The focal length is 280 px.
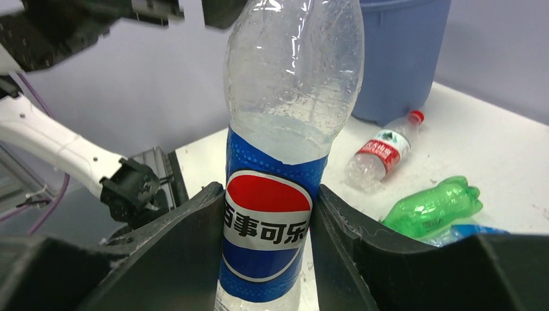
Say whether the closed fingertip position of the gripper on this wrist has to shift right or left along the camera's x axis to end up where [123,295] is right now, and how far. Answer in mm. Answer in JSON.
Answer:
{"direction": "left", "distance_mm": 25}

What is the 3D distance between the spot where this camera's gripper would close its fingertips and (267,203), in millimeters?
35

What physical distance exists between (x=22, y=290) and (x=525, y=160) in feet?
2.20

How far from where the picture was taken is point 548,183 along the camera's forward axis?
1.491 feet

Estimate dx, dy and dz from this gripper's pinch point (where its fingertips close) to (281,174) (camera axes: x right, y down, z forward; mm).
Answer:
(6, -10, -37)

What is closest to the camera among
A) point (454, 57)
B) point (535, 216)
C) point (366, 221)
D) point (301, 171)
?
point (366, 221)

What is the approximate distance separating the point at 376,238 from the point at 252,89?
0.07 meters

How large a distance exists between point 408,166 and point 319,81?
0.50 metres

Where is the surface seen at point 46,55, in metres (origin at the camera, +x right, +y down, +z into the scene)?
(-0.234, -0.103, 0.287)

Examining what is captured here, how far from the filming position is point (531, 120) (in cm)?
57.1

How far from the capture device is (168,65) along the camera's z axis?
2.218 ft

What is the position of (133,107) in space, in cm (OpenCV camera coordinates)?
(-34.6, -11.9, 69.3)

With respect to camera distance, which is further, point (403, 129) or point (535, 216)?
point (403, 129)

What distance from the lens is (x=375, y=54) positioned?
53.1cm

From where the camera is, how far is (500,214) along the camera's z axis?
43.0 centimetres

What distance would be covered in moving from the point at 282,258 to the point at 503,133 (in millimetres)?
639

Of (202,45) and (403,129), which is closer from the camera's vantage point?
(403,129)

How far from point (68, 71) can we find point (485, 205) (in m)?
0.84

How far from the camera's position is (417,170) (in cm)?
53.2

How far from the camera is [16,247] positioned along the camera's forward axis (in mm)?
32

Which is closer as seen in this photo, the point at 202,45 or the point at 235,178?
the point at 235,178

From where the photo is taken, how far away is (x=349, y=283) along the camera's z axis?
2.90 inches

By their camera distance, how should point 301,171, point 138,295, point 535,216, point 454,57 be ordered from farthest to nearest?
point 454,57
point 535,216
point 301,171
point 138,295

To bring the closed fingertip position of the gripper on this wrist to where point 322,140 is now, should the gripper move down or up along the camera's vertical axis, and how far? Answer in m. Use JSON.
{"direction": "up", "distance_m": 0.024}

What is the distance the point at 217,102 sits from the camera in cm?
78.2

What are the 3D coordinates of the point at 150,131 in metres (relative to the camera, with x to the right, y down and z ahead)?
(-0.325, -0.064, 0.746)

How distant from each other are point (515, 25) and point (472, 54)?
10.2cm
